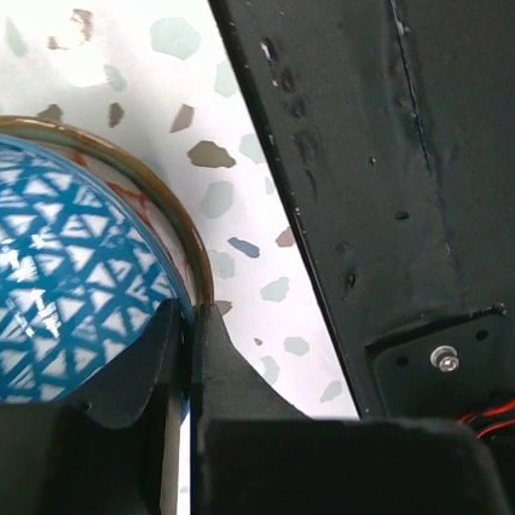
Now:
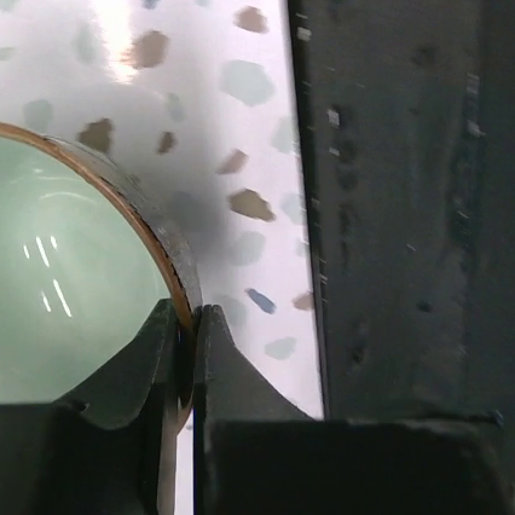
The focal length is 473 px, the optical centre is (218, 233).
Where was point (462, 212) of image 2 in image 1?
[412, 112]
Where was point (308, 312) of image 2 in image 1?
[293, 247]
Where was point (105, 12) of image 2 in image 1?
[26, 2]
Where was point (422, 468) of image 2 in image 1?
on the gripper
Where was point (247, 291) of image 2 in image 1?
[229, 241]
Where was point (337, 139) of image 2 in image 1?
[274, 70]
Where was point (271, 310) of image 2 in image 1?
[256, 254]
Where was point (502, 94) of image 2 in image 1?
out of view
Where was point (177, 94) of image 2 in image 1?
[113, 65]
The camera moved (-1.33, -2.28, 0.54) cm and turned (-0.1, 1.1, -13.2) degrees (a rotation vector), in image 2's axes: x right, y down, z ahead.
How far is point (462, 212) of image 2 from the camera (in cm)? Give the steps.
Same point in image 1: (412, 112)
Lens distortion: small
Without the rotation = (412, 112) rotated by (0.1, -1.1, 13.2) degrees = (424, 158)
Shift in y = 158 − 212 = -54 px
Pixels from centre = 158 − 233 = -75 px
Depth = (focal length × move down − pixels from centre × move ahead) ÷ shift = (473 × (-2.28) − (-75) × 0.54) ÷ (-54) = (-1078.44 − (-40.5)) ÷ (-54) = -1037.94 ÷ (-54) = 19.2 cm
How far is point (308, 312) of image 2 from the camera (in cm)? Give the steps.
Same point in image 1: (293, 247)
Lens distortion: small
Without the rotation = (293, 247) rotated by (0.1, -1.1, 13.2) degrees = (279, 262)
Shift in y = 262 − 312 = -50 px
Pixels from centre = 262 − 233 = 29 px
Depth = (focal length × move down − pixels from centre × move ahead) ÷ shift = (473 × (-2.28) − 29 × 0.54) ÷ (-50) = (-1078.44 − 15.66) ÷ (-50) = -1094.1 ÷ (-50) = 21.9 cm
